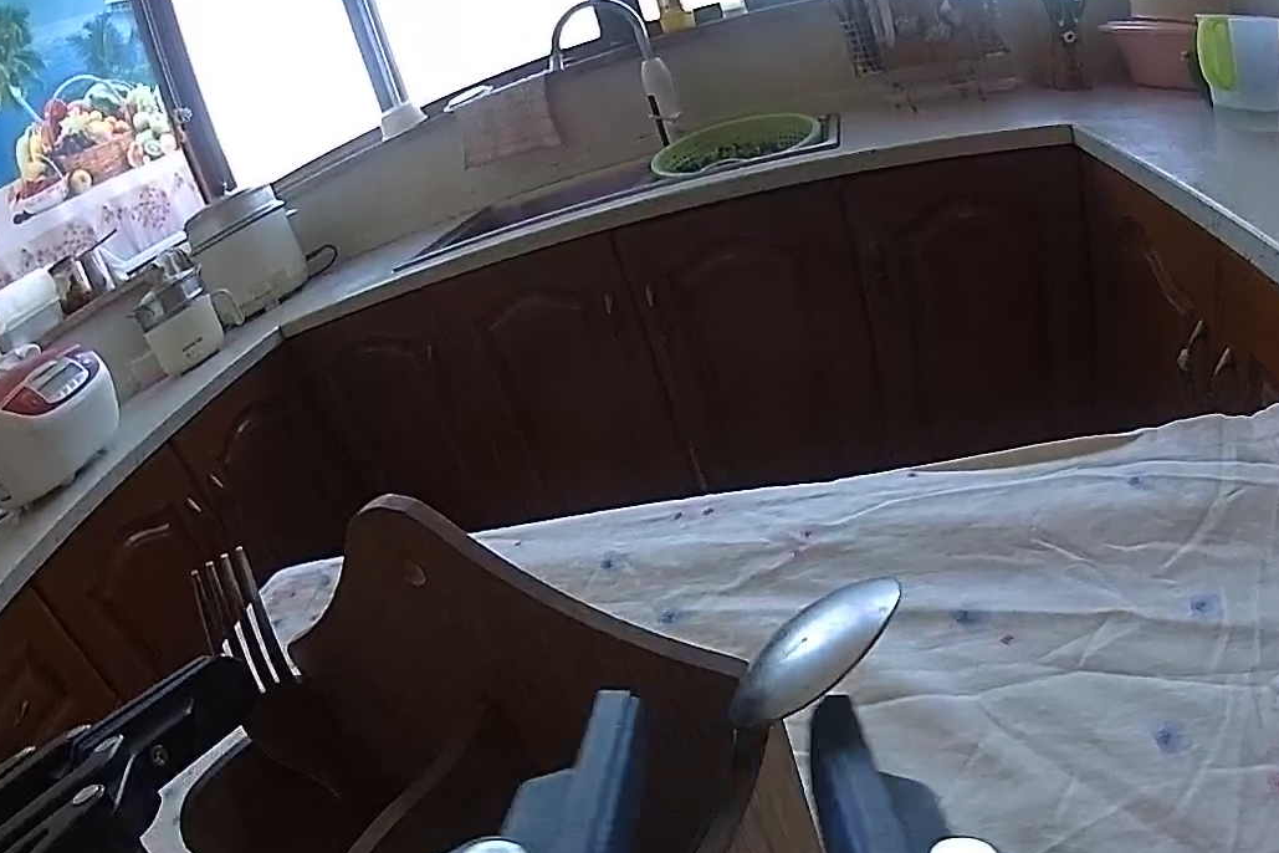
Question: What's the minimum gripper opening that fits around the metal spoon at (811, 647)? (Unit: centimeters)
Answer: 1.3 centimeters.

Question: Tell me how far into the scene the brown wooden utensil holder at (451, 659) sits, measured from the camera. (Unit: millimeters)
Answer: 159 millimeters.

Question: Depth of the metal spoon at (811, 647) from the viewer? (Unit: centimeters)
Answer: 11.9 centimeters.

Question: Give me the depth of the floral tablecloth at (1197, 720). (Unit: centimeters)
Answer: 24.0 centimeters.

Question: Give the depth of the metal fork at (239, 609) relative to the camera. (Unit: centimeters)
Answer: 17.4 centimeters.

